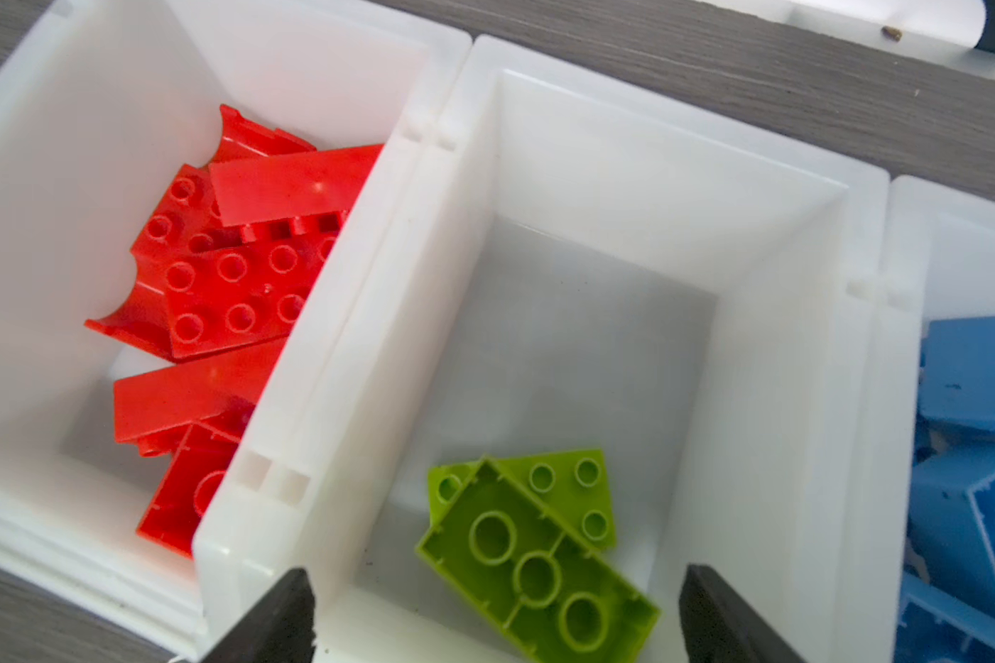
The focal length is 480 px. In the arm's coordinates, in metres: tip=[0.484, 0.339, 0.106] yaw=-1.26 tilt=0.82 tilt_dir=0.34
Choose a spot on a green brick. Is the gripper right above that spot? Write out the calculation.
Green brick: pixel (501, 546)
Spot straight below the gripper: (502, 563)
Offset right in the image ~ -0.001 m
Offset up in the image ~ 0.003 m
Image right, in the arm's axes = (cos(yaw), sin(yaw)) = (cos(-1.26), sin(-1.26)) = (0.306, -0.952)
Image up, in the arm's axes = (-sin(yaw), cos(yaw)) = (0.952, 0.306)
Move = offset right * image right + offset up * image up = -0.001 * (0.306, -0.952) + 0.003 * (0.952, 0.306) = (0.003, 0.002) m
Target = tip + move = (0.484, 0.339) + (0.003, 0.002) = (0.487, 0.341) m
Distance to move = sqrt(0.003**2 + 0.002**2) = 0.004 m
Lined up (within 0.02 m)? 0.004 < 0.02, so yes
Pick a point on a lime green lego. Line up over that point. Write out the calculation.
Lime green lego: pixel (567, 478)
Spot straight below the gripper: (502, 563)
Offset right in the image ~ 0.021 m
Offset up in the image ~ 0.023 m
Image right, in the arm's axes = (cos(yaw), sin(yaw)) = (cos(-1.26), sin(-1.26)) = (0.306, -0.952)
Image up, in the arm's axes = (-sin(yaw), cos(yaw)) = (0.952, 0.306)
Move = offset right * image right + offset up * image up = 0.021 * (0.306, -0.952) + 0.023 * (0.952, 0.306) = (0.028, -0.013) m
Target = tip + move = (0.484, 0.339) + (0.028, -0.013) = (0.512, 0.326) m
Distance to move = sqrt(0.028**2 + (-0.013)**2) = 0.031 m
Lined up before moving (within 0.02 m)? 0.031 >= 0.02, so no
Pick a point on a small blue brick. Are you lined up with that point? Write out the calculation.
Small blue brick: pixel (993, 392)
Spot straight below the gripper: (502, 563)
Offset right in the image ~ 0.144 m
Offset up in the image ~ 0.043 m
Image right, in the arm's axes = (cos(yaw), sin(yaw)) = (cos(-1.26), sin(-1.26)) = (0.306, -0.952)
Image up, in the arm's axes = (-sin(yaw), cos(yaw)) = (0.952, 0.306)
Move = offset right * image right + offset up * image up = 0.144 * (0.306, -0.952) + 0.043 * (0.952, 0.306) = (0.085, -0.124) m
Target = tip + move = (0.484, 0.339) + (0.085, -0.124) = (0.569, 0.215) m
Distance to move = sqrt(0.085**2 + (-0.124)**2) = 0.150 m
Lined up (within 0.02 m)? 0.150 >= 0.02, so no
